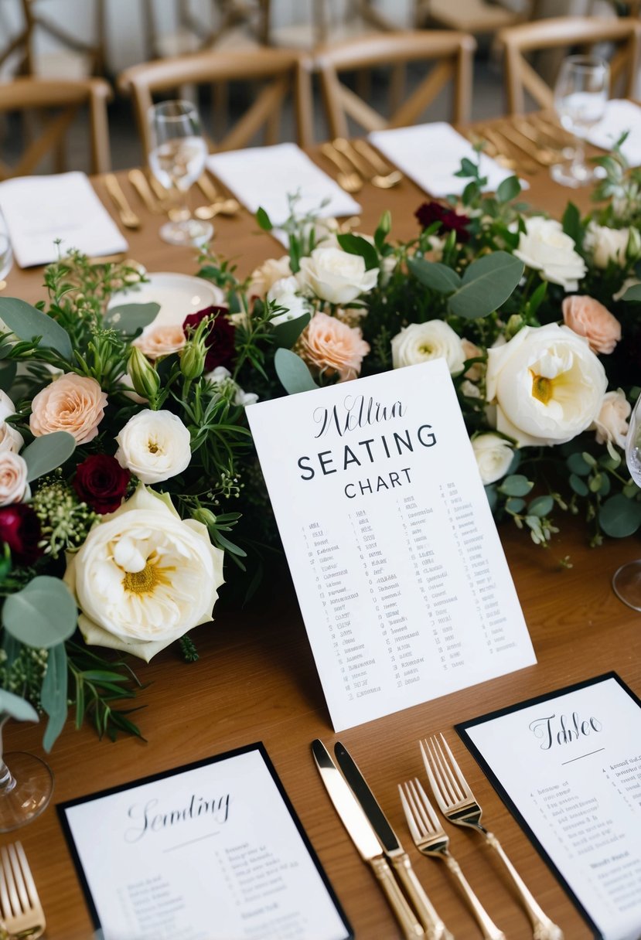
What distance separates the folded napkin @ <280, 182> from the camera (meters)? Reply in plain English.
Answer: Relative to the camera, the folded napkin @ <280, 182> sits at a depth of 1.728 m.
Along the viewing direction, how far away is the wine glass @ <179, 166> (meters)? Reply in plain English.
Answer: The depth of the wine glass @ <179, 166> is 1.621 m.
In this photo, does pixel <25, 322> lie less than 2 m from the point the shot was taken from? Write 1 for yes and 0 for no.
Answer: 1
What is the distance between the camera and pixel <425, 590> (meters)? Reply in plain English.
Answer: The camera is separated from pixel <425, 590> by 1.124 m.
Camera-to-pixel <457, 782> range (meters)? Reply in plain English.
Answer: Pixel <457, 782> lies at roughly 1.070 m from the camera.
distance from camera to pixel <238, 650> (meters)? Reply in plain English.
Answer: Along the camera's viewing axis, pixel <238, 650> is 1.154 m out.
